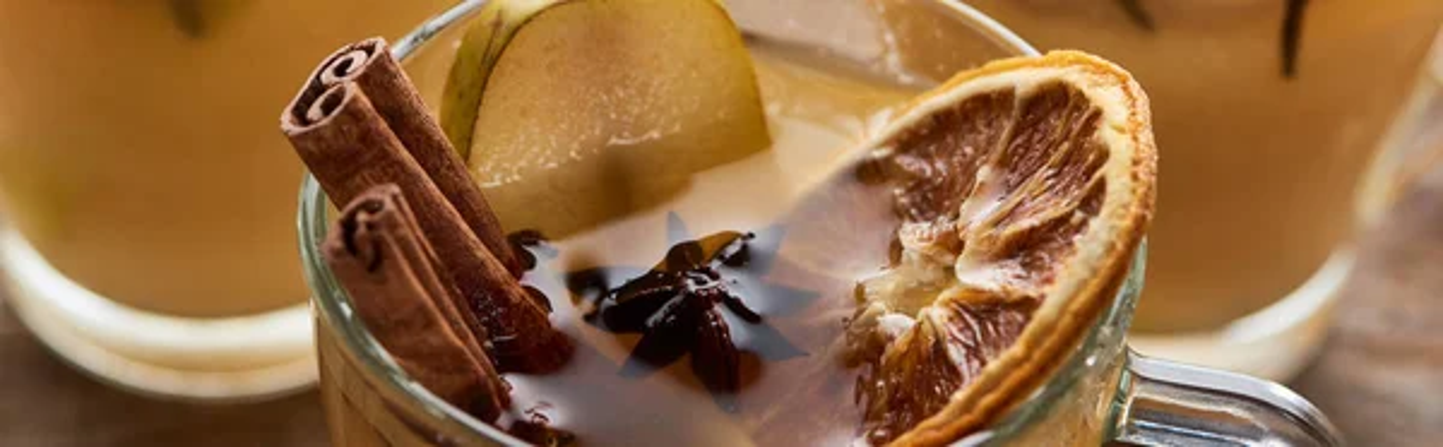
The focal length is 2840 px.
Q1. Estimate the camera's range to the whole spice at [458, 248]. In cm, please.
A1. 27.5

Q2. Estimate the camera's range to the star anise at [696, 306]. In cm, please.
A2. 28.7

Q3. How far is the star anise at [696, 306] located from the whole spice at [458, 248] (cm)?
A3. 2.6

